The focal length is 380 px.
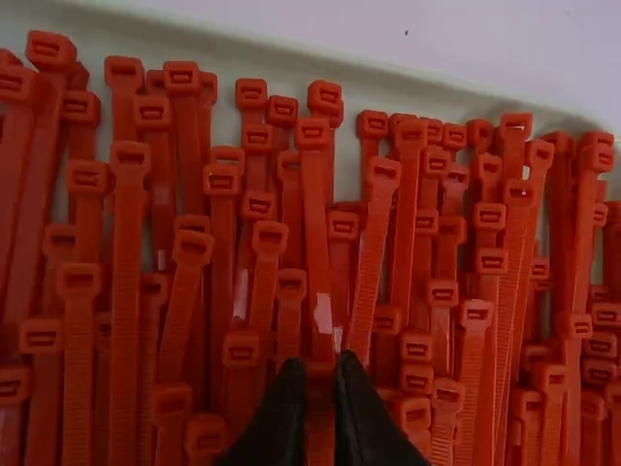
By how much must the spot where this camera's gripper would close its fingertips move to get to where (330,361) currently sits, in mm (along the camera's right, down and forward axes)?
(3, -1, 6)

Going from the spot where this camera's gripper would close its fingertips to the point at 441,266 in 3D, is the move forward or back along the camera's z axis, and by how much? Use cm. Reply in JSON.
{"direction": "forward", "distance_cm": 2.0}

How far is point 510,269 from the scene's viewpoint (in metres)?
0.114

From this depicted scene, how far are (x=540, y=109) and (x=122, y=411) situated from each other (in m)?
0.158

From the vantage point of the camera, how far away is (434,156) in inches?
4.58

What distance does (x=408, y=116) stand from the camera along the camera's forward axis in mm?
122

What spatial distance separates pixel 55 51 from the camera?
0.305 ft

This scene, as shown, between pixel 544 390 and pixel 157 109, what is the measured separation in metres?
0.137

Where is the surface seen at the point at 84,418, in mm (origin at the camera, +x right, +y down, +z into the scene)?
(-55, 43, 89)

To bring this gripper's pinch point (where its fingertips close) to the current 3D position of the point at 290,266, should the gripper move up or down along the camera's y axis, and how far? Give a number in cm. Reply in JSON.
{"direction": "up", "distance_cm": 2.6}

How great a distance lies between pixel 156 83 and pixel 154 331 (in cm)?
6.6

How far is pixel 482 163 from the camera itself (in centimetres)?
12.1

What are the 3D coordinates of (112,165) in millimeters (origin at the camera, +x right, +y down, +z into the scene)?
(-51, -18, 93)

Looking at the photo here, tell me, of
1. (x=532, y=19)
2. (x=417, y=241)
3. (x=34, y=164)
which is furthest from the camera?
(x=532, y=19)

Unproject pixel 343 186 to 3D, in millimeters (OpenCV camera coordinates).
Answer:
(8, -16, 120)

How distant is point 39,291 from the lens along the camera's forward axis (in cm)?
9.3

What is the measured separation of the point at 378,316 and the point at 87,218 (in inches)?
3.18

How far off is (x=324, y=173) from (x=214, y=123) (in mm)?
35

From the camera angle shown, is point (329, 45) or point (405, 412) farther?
point (329, 45)

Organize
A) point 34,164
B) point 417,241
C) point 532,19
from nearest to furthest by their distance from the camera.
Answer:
point 34,164, point 417,241, point 532,19

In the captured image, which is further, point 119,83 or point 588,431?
point 588,431

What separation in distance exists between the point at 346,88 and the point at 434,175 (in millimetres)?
38

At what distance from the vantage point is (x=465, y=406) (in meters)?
0.109

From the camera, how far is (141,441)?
9.2 cm

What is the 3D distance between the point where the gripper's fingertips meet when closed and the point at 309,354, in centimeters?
0.8

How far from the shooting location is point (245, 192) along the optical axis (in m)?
0.103

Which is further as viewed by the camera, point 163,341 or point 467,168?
point 467,168
